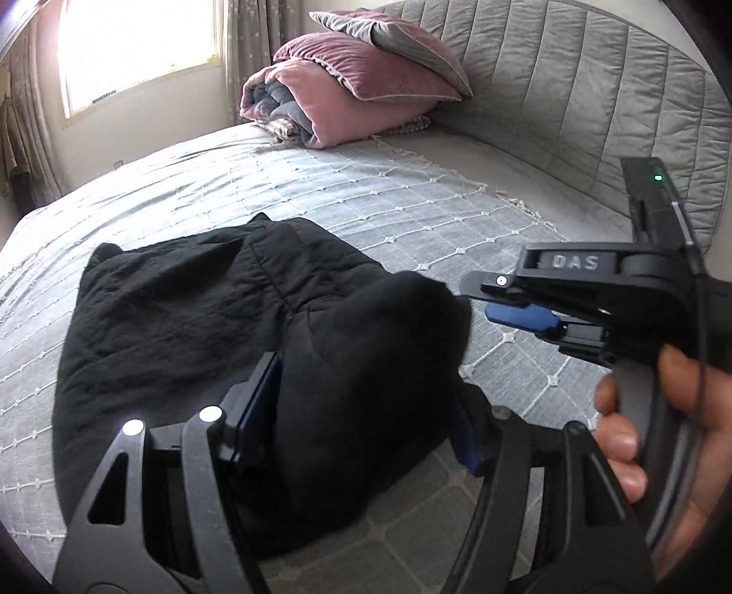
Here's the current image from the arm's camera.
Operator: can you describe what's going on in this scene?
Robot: a dark piece of clothing or cloth is spread on a bed, with part of it bunched up between gripper jaws. a hand is holding another gripper device on the right. pillows and folded bedding are piled by the padded headboard, and there's a bright window with curtains at the back.
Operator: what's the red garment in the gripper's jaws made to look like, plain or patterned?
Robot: it's black, not red, and looks plain
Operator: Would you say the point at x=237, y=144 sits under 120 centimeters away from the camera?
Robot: Yes.
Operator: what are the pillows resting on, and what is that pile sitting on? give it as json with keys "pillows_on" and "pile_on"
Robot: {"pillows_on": "folded pink bedding", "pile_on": "bed"}
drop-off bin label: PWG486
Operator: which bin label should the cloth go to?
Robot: it should go to the bin labelled PWG486.
